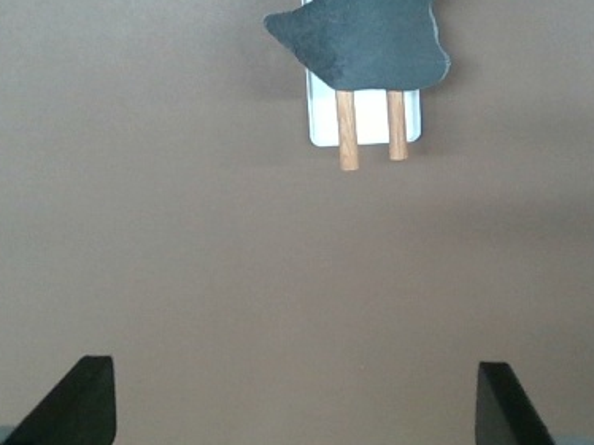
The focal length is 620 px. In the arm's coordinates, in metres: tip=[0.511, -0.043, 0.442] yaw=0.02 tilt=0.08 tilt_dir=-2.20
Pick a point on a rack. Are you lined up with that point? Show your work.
Rack: at (397, 124)
Spot straight below the gripper: (348, 157)
Gap right in the image ≈ 0.044 m
Gap up in the image ≈ 0.040 m
Image right, in the arm's axes = (cos(yaw), sin(yaw)) = (cos(0.02), sin(0.02)) = (1.000, 0.020)
Image up, in the arm's axes = (-sin(yaw), cos(yaw)) = (-0.020, 1.000)
Move = gap right × image right + gap up × image up = 0.044 × (1.000, 0.020) + 0.040 × (-0.020, 1.000) = (0.043, 0.041) m
Goal = tip + move = (0.511, -0.043) + (0.043, 0.041) = (0.554, -0.002) m
Length of the move = √(0.043² + 0.041²) = 0.059 m
Lined up (within 0.02 m)? 0.059 ≥ 0.02, so no
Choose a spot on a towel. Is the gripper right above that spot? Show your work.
Towel: at (364, 37)
Spot straight below the gripper: (348, 157)
Gap right in the image ≈ 0.018 m
Gap up in the image ≈ 0.108 m
Image right, in the arm's axes = (cos(yaw), sin(yaw)) = (cos(0.02), sin(0.02)) = (1.000, 0.020)
Image up, in the arm's axes = (-sin(yaw), cos(yaw)) = (-0.020, 1.000)
Move = gap right × image right + gap up × image up = 0.018 × (1.000, 0.020) + 0.108 × (-0.020, 1.000) = (0.016, 0.108) m
Goal = tip + move = (0.511, -0.043) + (0.016, 0.108) = (0.527, 0.065) m
Length of the move = √(0.016² + 0.108²) = 0.109 m
Lined up (within 0.02 m)? 0.109 ≥ 0.02, so no
